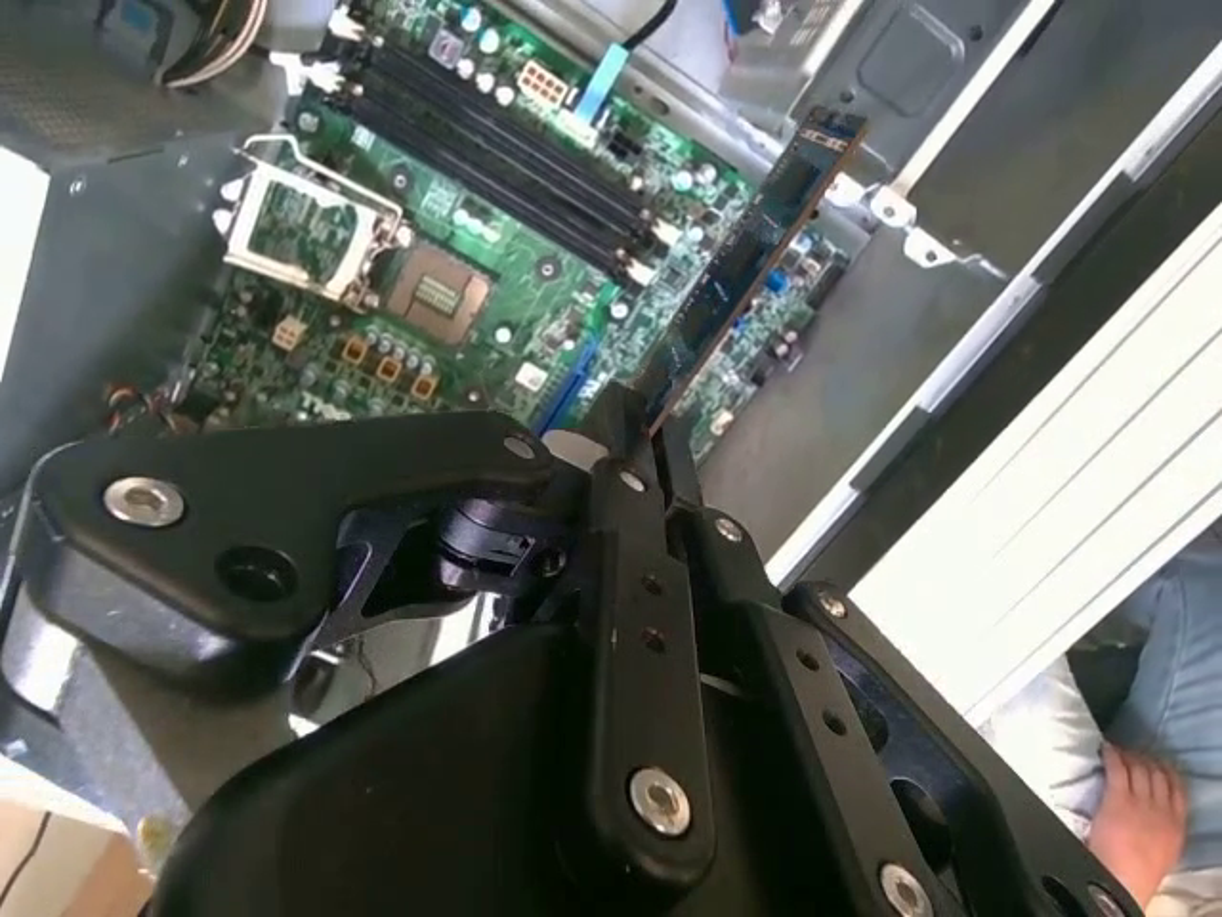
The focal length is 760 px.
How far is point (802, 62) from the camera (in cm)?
20.7
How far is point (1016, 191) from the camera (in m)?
0.266
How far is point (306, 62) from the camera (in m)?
0.309
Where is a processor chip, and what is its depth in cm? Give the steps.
Pixel: (440, 295)
Edges: (401, 273), (475, 316)
Size in the image = sqrt((475 - 401)^2 + (316 - 273)^2) = 86 px
Real size: about 3.9 cm
Distance = focal length * real size / size in the image = 760 * 3.9 / 86 = 34.5 cm
